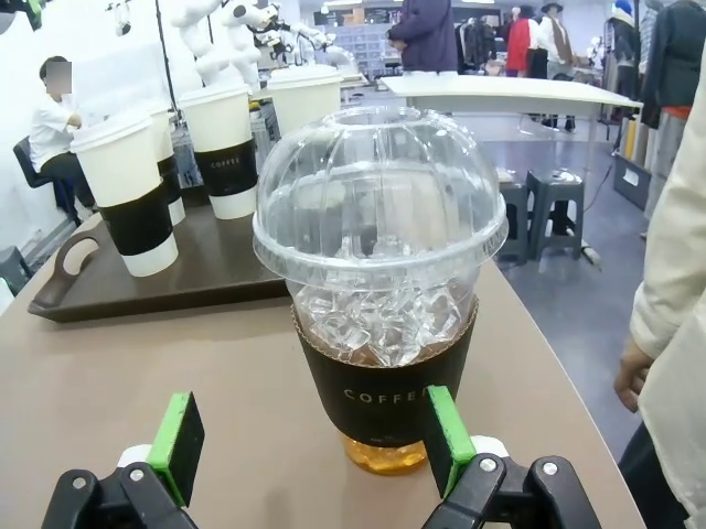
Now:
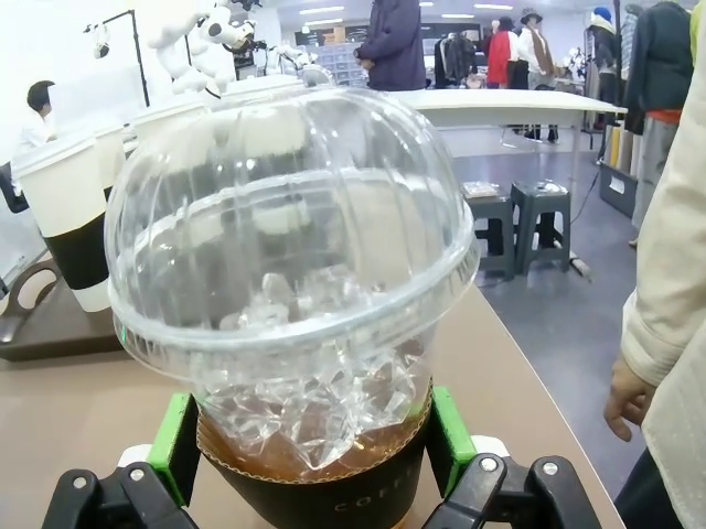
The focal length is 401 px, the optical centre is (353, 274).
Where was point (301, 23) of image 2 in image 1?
[321, 3]
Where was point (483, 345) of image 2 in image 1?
[503, 312]
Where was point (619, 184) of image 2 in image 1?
[633, 176]
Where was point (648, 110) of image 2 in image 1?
[663, 106]
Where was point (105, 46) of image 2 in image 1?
[127, 24]
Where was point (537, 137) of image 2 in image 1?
[554, 125]
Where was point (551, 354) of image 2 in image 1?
[559, 339]
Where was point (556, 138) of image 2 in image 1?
[573, 127]
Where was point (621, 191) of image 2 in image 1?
[635, 183]
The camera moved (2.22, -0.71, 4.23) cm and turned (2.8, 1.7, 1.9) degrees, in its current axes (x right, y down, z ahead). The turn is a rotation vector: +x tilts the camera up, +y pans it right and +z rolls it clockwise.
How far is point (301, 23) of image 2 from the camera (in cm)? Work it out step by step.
Same point in image 1: (321, 3)
Lens distortion: too large to triangulate
Depth ≈ 501.0 cm
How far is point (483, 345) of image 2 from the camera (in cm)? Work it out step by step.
Same point in image 1: (503, 312)
Lens distortion: too large to triangulate
Depth ≈ 26.4 cm
